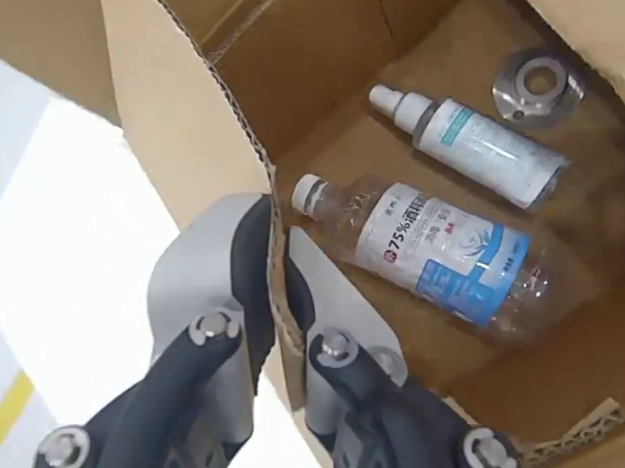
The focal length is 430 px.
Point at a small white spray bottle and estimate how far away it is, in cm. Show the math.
Position in the image: (482, 145)
Opposite edges: (372, 88), (553, 188)
Size in pixels = √((553 - 372)² + (188 - 88)²) = 207 px
True size ≈ 13.4 cm
Depth = focal length × true size / size in pixels = 430 × 13.4 / 207 = 27.8 cm
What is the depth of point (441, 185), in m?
0.30
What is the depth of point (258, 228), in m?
0.10
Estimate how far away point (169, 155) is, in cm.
14.9
